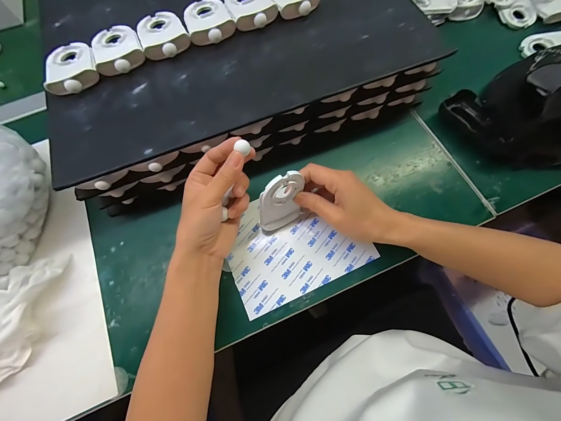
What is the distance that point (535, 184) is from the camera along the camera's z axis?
0.315 metres

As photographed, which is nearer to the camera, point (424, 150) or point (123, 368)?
point (123, 368)

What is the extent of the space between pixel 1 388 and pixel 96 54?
1.298ft

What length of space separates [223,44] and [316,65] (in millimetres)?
125

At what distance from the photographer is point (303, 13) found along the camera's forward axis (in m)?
0.319

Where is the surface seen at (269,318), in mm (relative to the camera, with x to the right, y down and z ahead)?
(-13, 125, 281)

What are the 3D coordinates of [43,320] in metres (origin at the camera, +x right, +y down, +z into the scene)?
(-0.273, 0.127, 0.281)

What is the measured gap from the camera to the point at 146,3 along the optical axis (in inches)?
13.88

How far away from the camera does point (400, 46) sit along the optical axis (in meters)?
0.303

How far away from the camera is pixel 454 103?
0.363 metres

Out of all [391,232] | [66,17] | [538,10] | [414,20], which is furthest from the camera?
[538,10]

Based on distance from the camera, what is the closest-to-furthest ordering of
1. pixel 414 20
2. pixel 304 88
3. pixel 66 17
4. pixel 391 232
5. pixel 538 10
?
pixel 391 232
pixel 304 88
pixel 414 20
pixel 66 17
pixel 538 10

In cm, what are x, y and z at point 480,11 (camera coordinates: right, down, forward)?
(35.8, -35.7, 43.7)

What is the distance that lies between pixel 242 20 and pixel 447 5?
1.227 ft

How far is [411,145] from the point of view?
0.357 metres

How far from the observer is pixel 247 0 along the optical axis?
333mm

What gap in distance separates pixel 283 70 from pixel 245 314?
0.293 m

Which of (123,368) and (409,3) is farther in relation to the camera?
(409,3)

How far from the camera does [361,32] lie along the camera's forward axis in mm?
314

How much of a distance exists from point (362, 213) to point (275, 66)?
0.205 metres

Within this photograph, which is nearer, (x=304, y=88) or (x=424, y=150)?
(x=304, y=88)

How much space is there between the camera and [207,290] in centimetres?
25.1

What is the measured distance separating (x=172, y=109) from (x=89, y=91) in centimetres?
11.4
